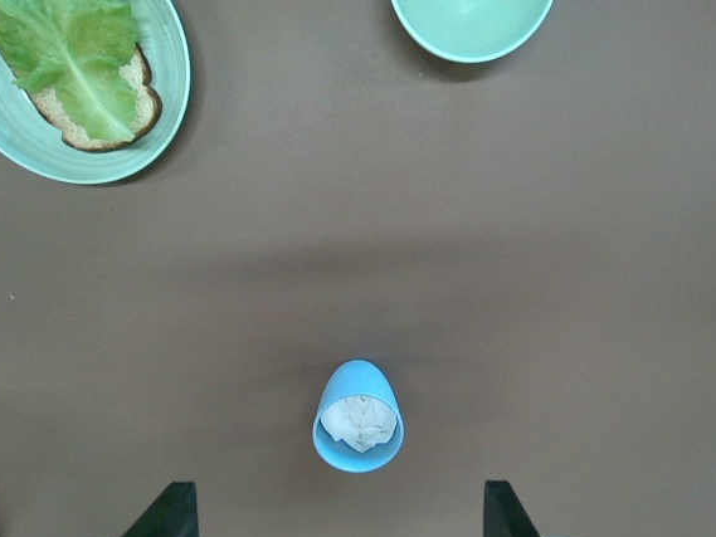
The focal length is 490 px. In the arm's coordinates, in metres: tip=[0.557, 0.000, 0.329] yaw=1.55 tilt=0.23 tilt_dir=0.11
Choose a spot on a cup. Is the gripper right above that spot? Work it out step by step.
Cup: at (356, 377)
Spot straight below the gripper: (350, 265)
Offset right in the picture ≈ 0.004 m
Offset up in the picture ≈ -0.091 m
Picture right, in the arm's axes = (cos(yaw), sin(yaw)) = (cos(1.55), sin(1.55)) = (0.021, 1.000)
Picture up, in the arm's axes = (-sin(yaw), cos(yaw)) = (-1.000, 0.021)
Move = offset right * picture right + offset up * picture up = 0.004 * (0.021, 1.000) + (-0.091) * (-1.000, 0.021) = (0.091, 0.002) m
Target = tip + move = (0.557, 0.000) + (0.091, 0.002) = (0.648, 0.002) m
Distance to move = sqrt(0.091^2 + 0.002^2) = 0.091 m
Lined up (within 0.02 m)? 0.091 >= 0.02, so no
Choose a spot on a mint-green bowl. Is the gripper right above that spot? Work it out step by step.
Mint-green bowl: at (459, 30)
Spot straight below the gripper: (350, 265)
Offset right in the picture ≈ 0.099 m
Offset up in the picture ≈ 0.204 m
Picture right, in the arm's axes = (cos(yaw), sin(yaw)) = (cos(1.55), sin(1.55)) = (0.021, 1.000)
Picture up, in the arm's axes = (-sin(yaw), cos(yaw)) = (-1.000, 0.021)
Move = offset right * picture right + offset up * picture up = 0.099 * (0.021, 1.000) + 0.204 * (-1.000, 0.021) = (-0.202, 0.103) m
Target = tip + move = (0.557, 0.000) + (-0.202, 0.103) = (0.355, 0.103) m
Distance to move = sqrt((-0.202)^2 + 0.103^2) = 0.227 m
Lined up (within 0.02 m)? 0.227 >= 0.02, so no
